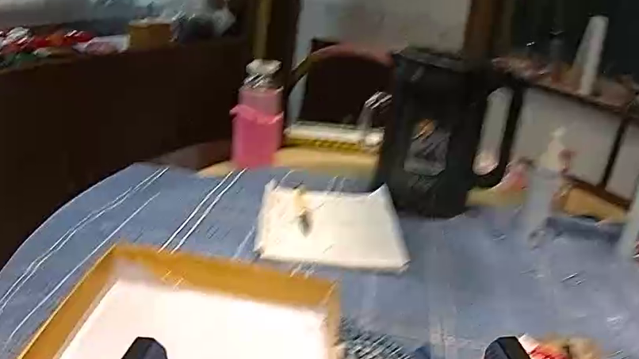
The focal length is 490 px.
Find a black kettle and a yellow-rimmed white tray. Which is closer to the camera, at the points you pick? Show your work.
Black kettle: at (440, 89), depth ~ 63.8 cm
Yellow-rimmed white tray: at (238, 330), depth ~ 43.0 cm
Comparison: 43.0 < 63.8
Closer: yellow-rimmed white tray
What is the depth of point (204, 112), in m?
1.737
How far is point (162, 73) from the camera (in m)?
1.517
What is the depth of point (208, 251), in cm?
54.4
